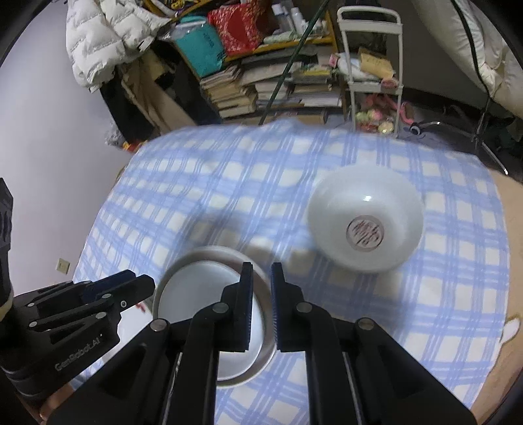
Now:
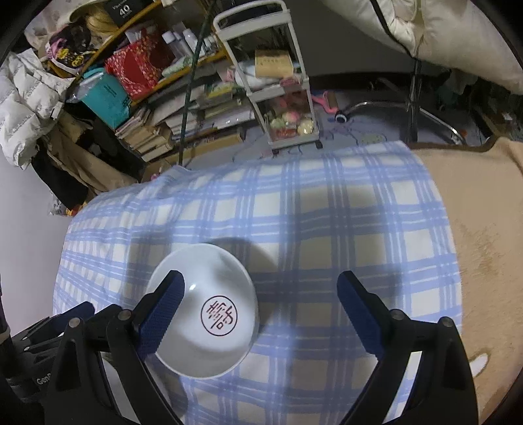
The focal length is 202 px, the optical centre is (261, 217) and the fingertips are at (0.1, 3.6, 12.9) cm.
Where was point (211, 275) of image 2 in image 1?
[379, 192]
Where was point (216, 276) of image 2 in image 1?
[383, 194]
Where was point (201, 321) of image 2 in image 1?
[345, 237]
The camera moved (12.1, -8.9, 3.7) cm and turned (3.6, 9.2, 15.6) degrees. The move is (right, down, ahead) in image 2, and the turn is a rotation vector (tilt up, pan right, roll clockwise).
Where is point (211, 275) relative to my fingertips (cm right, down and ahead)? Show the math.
Match in image 1: (379, 192)
Lens distortion: too large to triangulate
Depth by eye ≈ 18.0 cm
Right of the camera ≈ -4.6 cm
Down from the camera ≈ 5.5 cm
From the fingertips = (right, down, depth) - fingertips = (-4.6, 5.5, 18.0) - (0.1, 3.6, 12.9) = (-4.7, 1.9, 5.1) cm
Between the fingers? no
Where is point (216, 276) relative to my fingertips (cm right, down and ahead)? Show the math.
Match in image 1: (383, 194)
Lens distortion: too large to triangulate
Depth by eye ≈ 17.8 cm
Right of the camera ≈ -4.1 cm
Down from the camera ≈ 5.5 cm
From the fingertips = (right, down, depth) - fingertips = (-4.1, 5.5, 17.8) - (0.1, 3.6, 12.9) = (-4.2, 1.9, 4.9) cm
Between the fingers? no
